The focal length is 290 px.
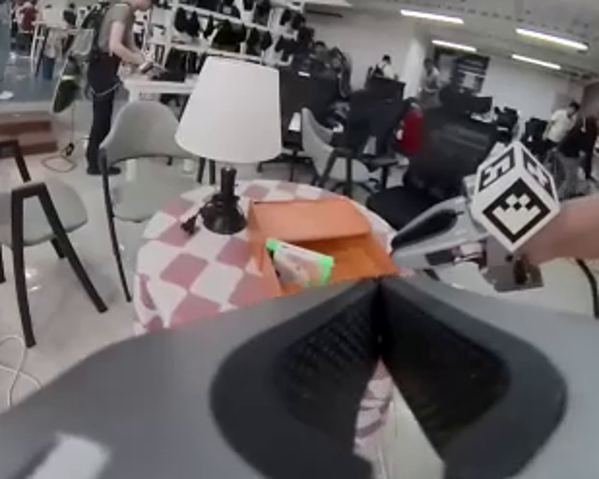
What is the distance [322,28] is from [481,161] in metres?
4.21

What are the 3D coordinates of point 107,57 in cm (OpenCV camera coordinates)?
(-141.3, -112.6, 166.4)

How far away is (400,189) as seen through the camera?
5.917 ft

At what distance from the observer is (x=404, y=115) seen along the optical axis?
218.8cm

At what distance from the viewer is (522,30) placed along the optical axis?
2761 mm

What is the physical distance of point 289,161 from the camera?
109.21 inches

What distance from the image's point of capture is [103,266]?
1477 millimetres

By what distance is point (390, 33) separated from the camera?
3638mm

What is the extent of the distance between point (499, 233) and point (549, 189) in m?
0.07

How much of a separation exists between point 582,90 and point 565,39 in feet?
2.85

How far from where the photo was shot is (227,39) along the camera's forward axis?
2844mm

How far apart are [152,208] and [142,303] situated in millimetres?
719

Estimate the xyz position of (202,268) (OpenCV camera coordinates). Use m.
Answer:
(-0.181, 0.058, 0.575)

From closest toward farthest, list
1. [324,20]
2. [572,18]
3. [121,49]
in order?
[121,49] → [572,18] → [324,20]

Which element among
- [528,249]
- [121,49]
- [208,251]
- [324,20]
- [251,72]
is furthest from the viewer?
[324,20]

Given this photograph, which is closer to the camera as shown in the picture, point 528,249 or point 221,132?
point 528,249

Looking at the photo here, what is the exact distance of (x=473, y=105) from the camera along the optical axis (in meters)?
1.48

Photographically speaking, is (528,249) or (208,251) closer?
(528,249)

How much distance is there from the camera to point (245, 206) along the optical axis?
0.77 metres

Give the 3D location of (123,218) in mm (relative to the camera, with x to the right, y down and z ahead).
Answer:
(-687, -48, 1123)

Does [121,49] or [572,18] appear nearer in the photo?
[121,49]

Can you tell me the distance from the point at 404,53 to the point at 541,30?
2.29 meters

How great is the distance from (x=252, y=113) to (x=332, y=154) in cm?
124.6
